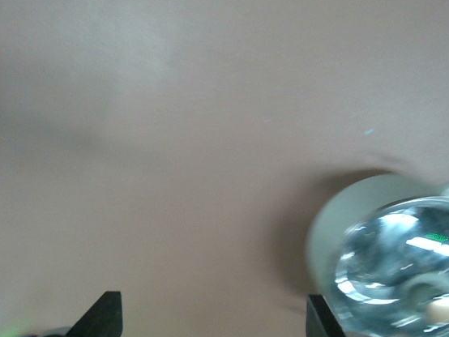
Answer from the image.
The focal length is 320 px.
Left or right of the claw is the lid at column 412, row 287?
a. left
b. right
b.
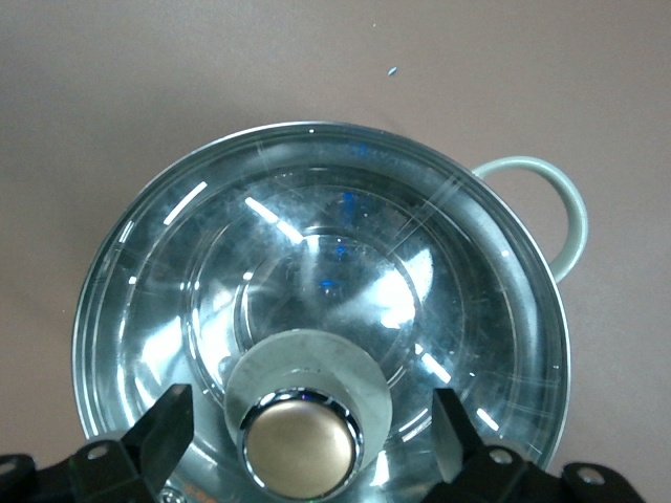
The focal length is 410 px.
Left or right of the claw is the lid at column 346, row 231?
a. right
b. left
a.
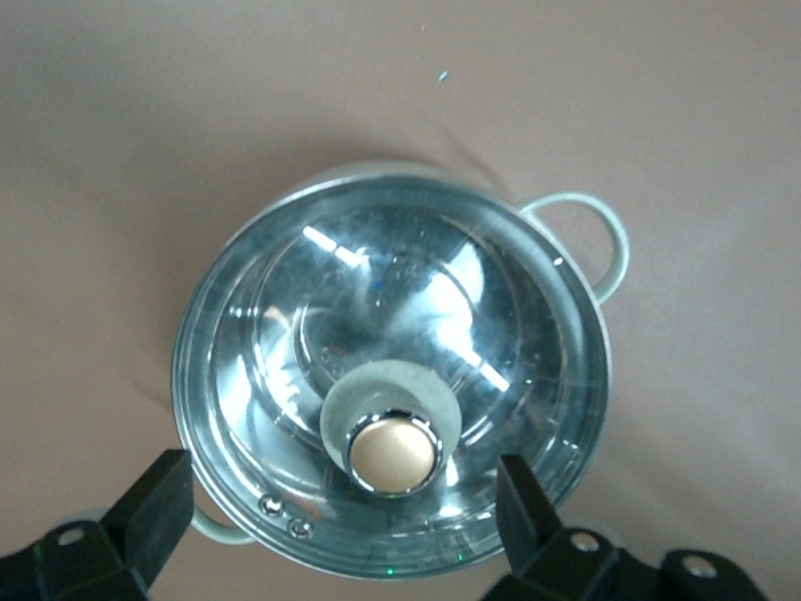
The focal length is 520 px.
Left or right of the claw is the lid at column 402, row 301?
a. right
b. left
a.
